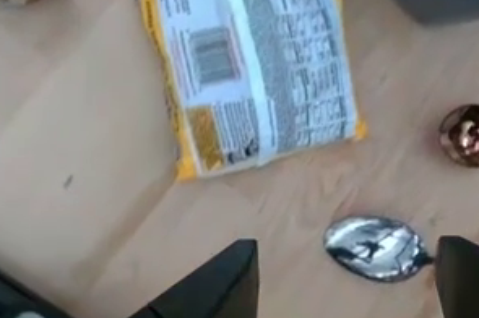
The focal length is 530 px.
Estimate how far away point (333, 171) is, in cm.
33.8
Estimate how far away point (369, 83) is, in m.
0.342
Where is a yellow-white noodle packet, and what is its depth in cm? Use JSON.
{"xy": [242, 36], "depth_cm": 28.6}
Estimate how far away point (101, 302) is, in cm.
30.8
